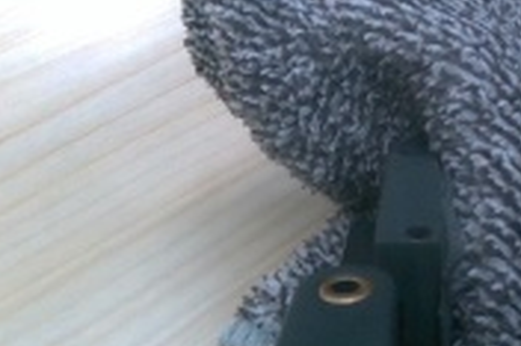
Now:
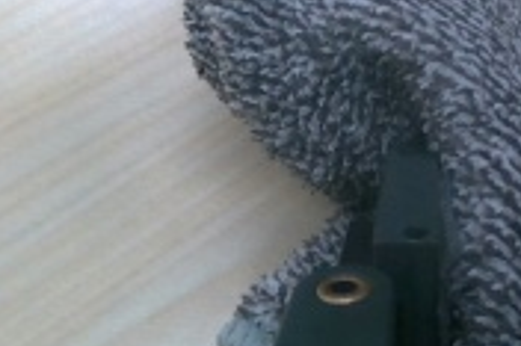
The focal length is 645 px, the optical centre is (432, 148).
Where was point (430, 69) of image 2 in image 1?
moved
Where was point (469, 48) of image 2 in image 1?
moved
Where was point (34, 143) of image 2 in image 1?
out of view
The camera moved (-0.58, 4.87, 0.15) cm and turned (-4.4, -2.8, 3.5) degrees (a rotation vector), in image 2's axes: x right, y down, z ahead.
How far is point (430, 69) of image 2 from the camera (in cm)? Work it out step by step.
Same point in image 1: it moved, so can't triangulate
Depth by eye ≈ 9.2 cm
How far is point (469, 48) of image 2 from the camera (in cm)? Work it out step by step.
Same point in image 1: it moved, so can't triangulate
Depth by eye ≈ 9.4 cm
